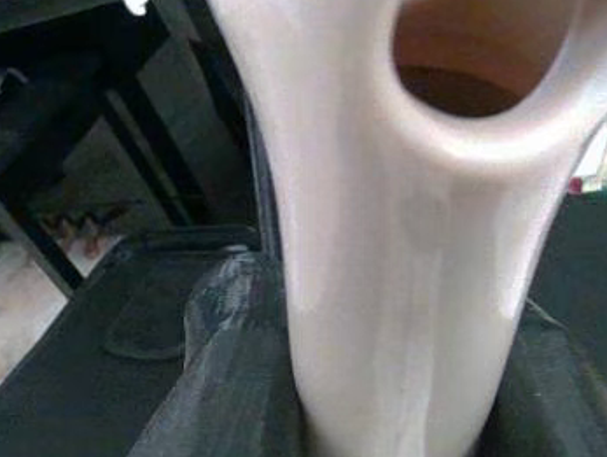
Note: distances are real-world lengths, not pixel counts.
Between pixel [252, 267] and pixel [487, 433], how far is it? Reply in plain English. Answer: Roughly 0.033m.
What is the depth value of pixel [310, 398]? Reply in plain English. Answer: Close to 0.069m.
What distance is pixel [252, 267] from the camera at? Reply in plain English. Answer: Depth: 0.086m.
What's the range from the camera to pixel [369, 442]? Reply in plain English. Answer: It's 0.068m away.
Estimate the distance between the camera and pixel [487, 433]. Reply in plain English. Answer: That's 0.072m.
